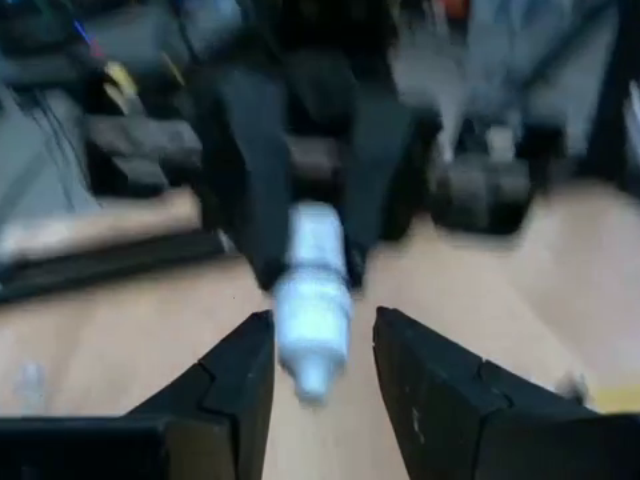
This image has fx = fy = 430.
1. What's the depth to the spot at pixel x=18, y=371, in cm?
The depth is 35.4 cm.
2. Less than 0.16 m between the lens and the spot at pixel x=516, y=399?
Yep
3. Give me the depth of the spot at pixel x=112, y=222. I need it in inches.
20.5 in from the camera.
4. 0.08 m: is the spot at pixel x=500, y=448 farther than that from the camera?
Nope
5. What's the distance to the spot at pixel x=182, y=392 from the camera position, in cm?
About 6.2 cm from the camera.
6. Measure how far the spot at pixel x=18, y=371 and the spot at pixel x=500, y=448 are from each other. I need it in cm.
The distance is about 42.5 cm.
